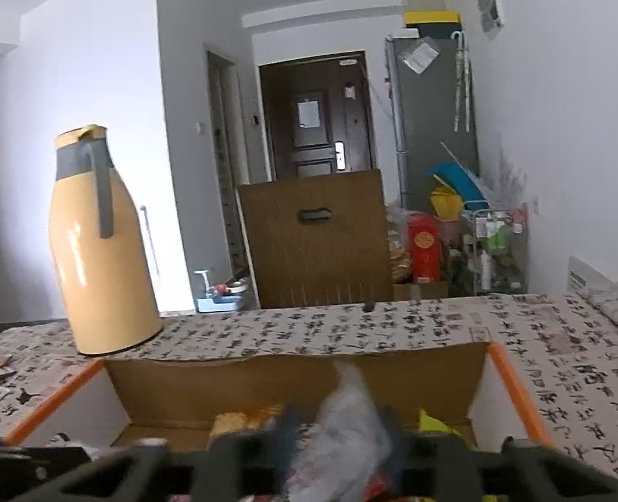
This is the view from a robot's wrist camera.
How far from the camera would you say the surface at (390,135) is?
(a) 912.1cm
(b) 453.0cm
b

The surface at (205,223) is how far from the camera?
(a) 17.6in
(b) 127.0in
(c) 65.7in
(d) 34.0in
b

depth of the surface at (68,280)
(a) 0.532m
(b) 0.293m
a

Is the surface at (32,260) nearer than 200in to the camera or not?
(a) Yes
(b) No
a

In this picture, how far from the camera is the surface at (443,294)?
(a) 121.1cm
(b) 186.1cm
b

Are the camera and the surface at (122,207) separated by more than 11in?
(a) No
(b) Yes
b

